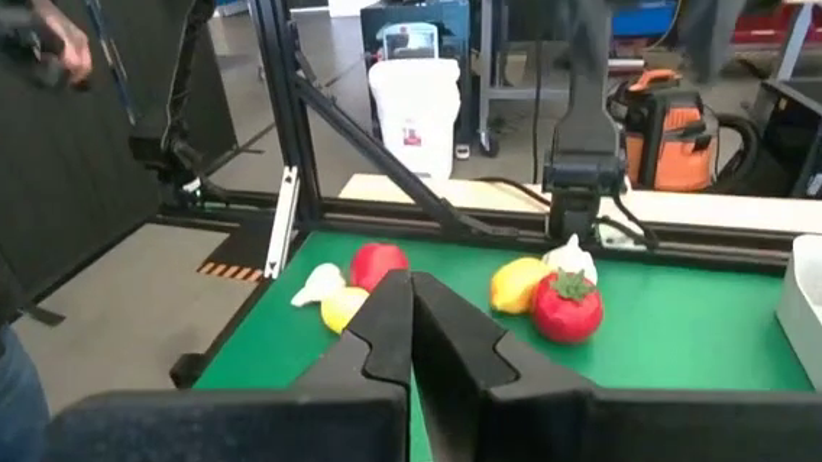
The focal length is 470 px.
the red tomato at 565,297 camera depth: 452 millimeters.
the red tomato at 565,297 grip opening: 64 millimeters.
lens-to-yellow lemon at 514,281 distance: 494 millimeters.
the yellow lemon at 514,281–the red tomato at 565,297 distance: 56 millimeters.
